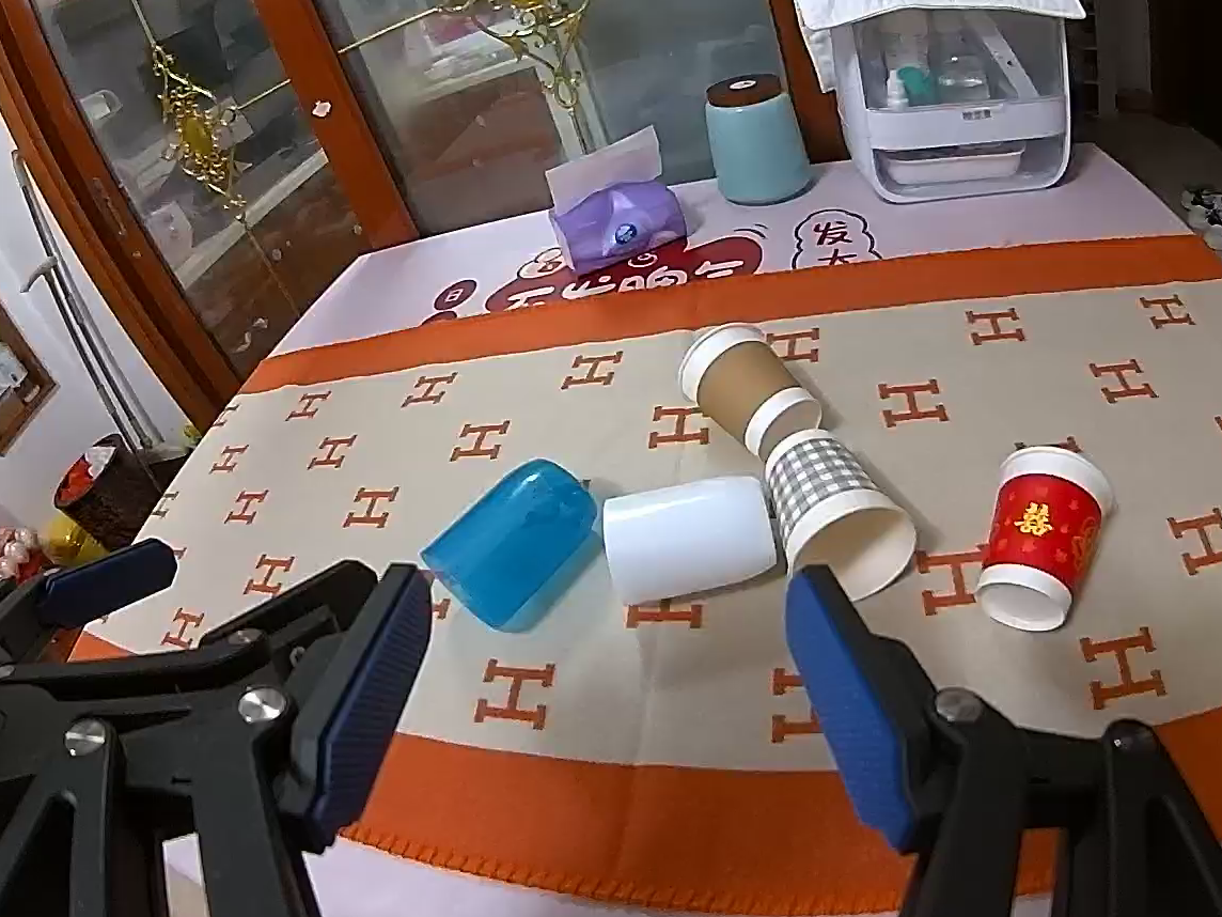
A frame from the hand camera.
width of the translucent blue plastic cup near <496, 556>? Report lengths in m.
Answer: Around 0.066 metres, I'd say.
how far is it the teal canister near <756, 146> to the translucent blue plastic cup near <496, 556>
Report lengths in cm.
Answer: Around 52.4 centimetres.
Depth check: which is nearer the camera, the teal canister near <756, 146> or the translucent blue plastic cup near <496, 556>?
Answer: The translucent blue plastic cup sits closer.
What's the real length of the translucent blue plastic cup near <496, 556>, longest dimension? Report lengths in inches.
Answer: It's about 4.0 inches long.
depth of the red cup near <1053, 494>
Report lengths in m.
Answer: Its depth is about 0.268 metres.
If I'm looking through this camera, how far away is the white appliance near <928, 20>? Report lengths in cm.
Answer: 50.9 centimetres.
